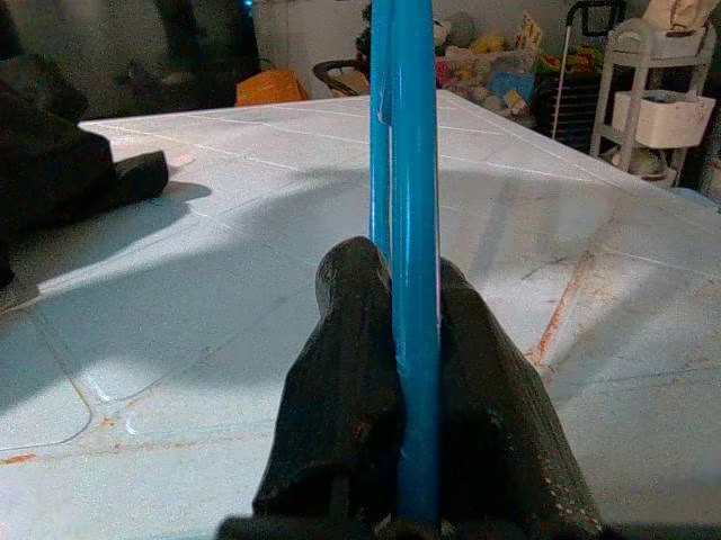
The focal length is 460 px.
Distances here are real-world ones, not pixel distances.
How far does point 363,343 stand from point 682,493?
11.8cm

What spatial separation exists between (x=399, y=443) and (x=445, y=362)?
0.041ft

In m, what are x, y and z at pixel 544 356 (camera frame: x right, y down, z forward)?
(0.071, 0.035, 0.176)

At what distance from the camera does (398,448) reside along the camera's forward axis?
61mm

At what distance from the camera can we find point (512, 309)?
20.5 cm

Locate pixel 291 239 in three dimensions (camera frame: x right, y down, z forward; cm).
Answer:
(-4.3, -1.6, 28.2)

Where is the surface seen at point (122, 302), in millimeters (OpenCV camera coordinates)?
(-117, 18, 225)

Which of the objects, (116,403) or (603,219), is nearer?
(116,403)

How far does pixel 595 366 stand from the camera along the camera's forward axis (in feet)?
0.56

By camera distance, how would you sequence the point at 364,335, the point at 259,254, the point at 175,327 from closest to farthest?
the point at 364,335 → the point at 175,327 → the point at 259,254

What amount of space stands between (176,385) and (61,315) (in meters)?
0.09

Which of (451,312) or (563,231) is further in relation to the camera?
(563,231)

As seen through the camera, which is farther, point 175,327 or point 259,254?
point 259,254

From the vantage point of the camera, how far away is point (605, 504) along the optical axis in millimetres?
122

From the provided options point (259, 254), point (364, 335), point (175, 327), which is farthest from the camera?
point (259, 254)

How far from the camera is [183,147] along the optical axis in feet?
1.66

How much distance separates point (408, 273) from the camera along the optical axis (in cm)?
6.5

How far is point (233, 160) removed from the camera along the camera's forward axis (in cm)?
45.1

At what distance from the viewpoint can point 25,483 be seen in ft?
0.44

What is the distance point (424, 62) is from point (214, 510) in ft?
0.41

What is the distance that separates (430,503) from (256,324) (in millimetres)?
153

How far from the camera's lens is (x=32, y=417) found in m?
0.16
